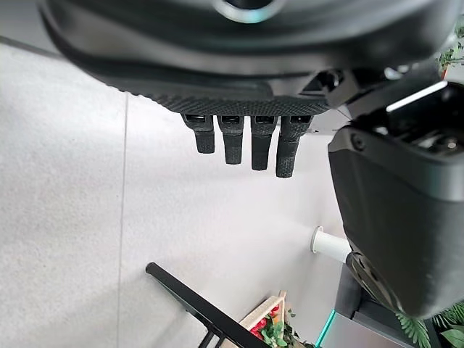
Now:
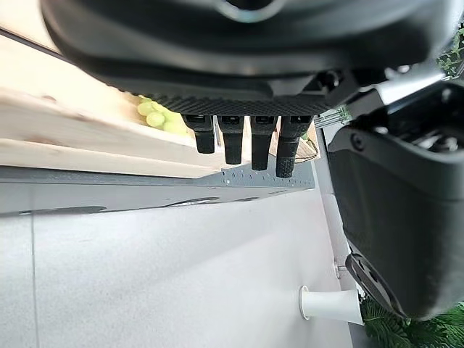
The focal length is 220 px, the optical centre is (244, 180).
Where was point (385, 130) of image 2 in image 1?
on the gripper
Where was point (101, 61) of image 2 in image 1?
on the gripper
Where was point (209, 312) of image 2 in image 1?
[245, 220]
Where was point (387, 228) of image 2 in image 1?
on the gripper
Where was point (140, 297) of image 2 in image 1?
[197, 187]
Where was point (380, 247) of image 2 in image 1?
on the gripper
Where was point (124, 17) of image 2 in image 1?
on the gripper
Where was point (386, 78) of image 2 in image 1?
on the gripper
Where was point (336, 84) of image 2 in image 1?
on the gripper
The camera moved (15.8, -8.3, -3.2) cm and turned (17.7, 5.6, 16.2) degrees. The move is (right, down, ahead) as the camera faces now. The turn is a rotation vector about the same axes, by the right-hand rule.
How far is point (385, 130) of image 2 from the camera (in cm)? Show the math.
Same point in image 1: it moves with the camera, so can't triangulate
Depth ≈ 5.7 cm
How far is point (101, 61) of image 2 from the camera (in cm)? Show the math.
Same point in image 1: it moves with the camera, so can't triangulate
Depth ≈ 5.0 cm
